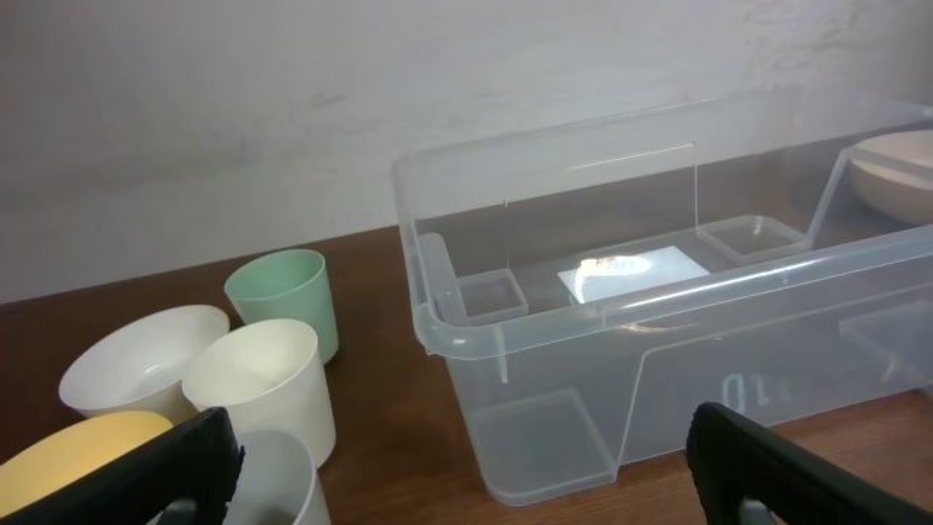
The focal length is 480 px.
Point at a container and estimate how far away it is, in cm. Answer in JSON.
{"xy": [254, 376], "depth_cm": 31.5}
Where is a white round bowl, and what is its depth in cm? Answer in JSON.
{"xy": [124, 374], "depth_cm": 39.7}
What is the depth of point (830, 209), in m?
0.408
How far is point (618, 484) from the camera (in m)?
0.270
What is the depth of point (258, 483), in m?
0.241
